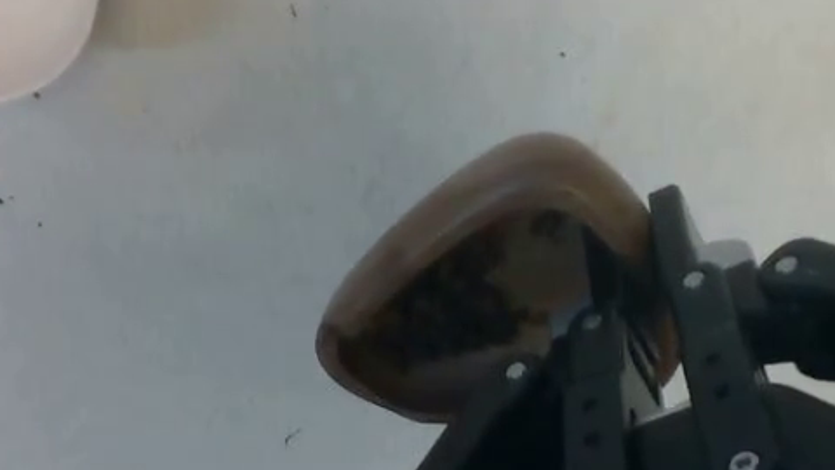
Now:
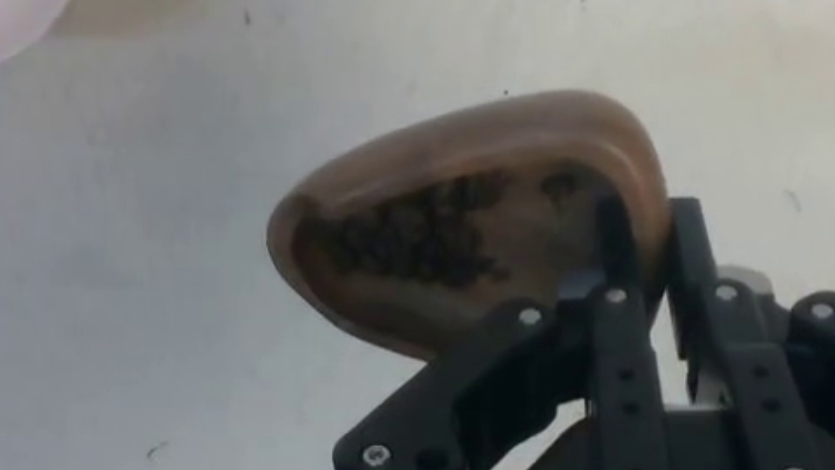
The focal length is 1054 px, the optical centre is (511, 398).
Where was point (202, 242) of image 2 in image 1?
[294, 238]
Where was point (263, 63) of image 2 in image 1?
[316, 57]
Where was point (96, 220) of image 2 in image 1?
[196, 224]
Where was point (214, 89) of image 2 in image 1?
[276, 88]
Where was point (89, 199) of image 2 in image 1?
[186, 205]
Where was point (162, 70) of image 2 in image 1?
[225, 75]
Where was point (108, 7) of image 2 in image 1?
[166, 21]
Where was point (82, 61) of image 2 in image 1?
[153, 76]
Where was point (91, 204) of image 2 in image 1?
[188, 210]
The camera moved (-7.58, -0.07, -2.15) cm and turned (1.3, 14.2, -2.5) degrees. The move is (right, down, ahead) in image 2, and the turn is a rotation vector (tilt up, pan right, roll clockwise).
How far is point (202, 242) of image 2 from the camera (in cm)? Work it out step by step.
In image 1: (294, 238)
Lens distortion: small
Corrected for the turn = (294, 238) rotated by (-1.3, -14.2, 2.5) degrees = (10, 234)
Parallax in x = 10 - 202 = -192 px
Pixels from centre = 10 - 511 = -501 px
Depth = (focal length · move right - pixels from centre · move ahead) / parallax = (1054 · (-7.58) - (-501) · (-2.15)) / (-192) = (-7989.32 - 1077.15) / (-192) = -9066.47 / (-192) = 47.2 cm
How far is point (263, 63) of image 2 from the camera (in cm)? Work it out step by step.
In image 1: (316, 57)
Lens distortion: small
Corrected for the turn = (316, 57) rotated by (-1.3, -14.2, 2.5) degrees = (46, 43)
Parallax in x = 46 - 263 = -217 px
Pixels from centre = 46 - 511 = -465 px
Depth = (focal length · move right - pixels from centre · move ahead) / parallax = (1054 · (-7.58) - (-465) · (-2.15)) / (-217) = (-7989.32 - 999.75) / (-217) = -8989.07 / (-217) = 41.4 cm
